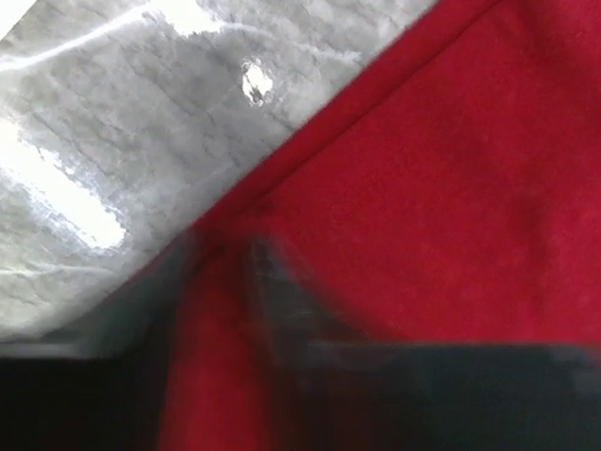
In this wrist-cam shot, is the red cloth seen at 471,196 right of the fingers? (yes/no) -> Yes.
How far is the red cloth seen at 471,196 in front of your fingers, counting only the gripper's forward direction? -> About 0.024 meters.
